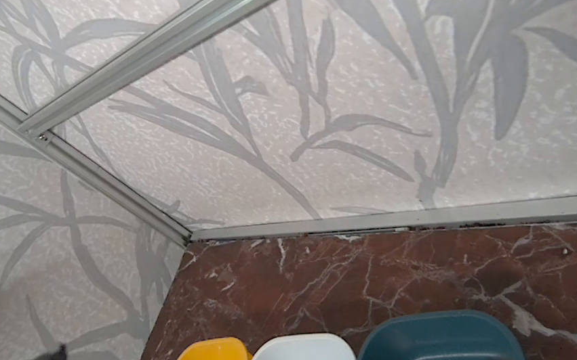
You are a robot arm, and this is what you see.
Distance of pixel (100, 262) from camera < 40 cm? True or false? False
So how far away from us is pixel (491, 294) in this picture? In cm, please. 52.4 cm
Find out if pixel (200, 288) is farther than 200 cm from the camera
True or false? False
